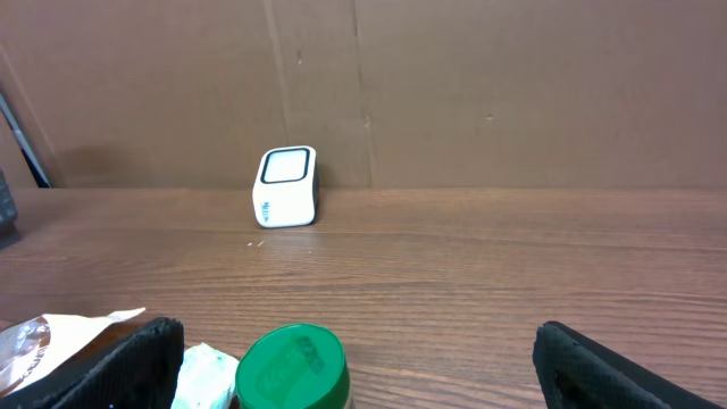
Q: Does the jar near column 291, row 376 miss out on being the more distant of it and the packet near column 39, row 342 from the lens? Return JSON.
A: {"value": "yes"}
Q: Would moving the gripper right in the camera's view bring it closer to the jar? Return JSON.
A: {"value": "no"}
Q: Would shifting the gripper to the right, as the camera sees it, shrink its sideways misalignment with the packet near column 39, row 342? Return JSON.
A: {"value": "no"}
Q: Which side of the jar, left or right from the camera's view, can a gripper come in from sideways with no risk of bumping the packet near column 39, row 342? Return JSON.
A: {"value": "right"}
